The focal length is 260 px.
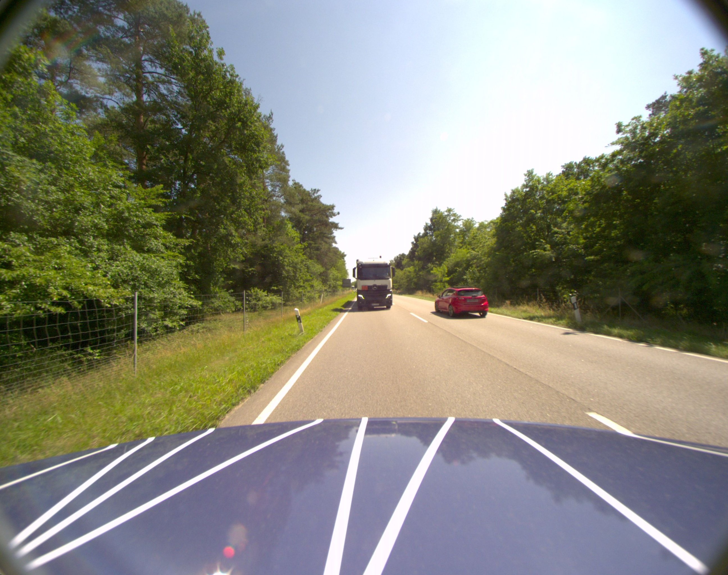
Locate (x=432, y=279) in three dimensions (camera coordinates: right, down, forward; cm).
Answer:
(1322, -217, 5057)

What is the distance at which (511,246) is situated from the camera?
21.4 m

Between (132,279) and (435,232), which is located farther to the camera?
(435,232)

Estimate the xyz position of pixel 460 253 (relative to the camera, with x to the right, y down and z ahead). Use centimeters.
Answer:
(1696, -655, 4549)

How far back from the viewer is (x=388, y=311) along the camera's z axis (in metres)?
17.1

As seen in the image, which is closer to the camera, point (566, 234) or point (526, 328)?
point (526, 328)

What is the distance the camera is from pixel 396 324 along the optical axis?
1136cm

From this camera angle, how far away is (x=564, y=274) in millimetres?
16454

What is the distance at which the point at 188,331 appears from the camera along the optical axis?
1275 cm

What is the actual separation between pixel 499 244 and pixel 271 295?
20.7m

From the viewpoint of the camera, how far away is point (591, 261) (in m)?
14.1

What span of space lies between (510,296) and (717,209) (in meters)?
11.8

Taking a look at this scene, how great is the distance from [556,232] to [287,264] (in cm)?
2341

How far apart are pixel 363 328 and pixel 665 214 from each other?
11.7 meters

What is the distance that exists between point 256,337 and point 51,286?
15.4ft

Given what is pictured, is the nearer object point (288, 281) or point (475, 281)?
point (288, 281)

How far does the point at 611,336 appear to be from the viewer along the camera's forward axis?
24.2ft

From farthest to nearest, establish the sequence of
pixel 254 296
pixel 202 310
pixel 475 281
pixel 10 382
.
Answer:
1. pixel 475 281
2. pixel 254 296
3. pixel 202 310
4. pixel 10 382

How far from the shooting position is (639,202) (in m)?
12.6

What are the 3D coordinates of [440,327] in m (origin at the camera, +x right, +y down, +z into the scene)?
(3.00, 1.47, 10.21)

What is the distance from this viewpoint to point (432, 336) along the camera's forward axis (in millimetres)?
8428

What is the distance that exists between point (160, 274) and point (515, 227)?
78.6 feet

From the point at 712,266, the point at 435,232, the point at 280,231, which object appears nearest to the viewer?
the point at 712,266
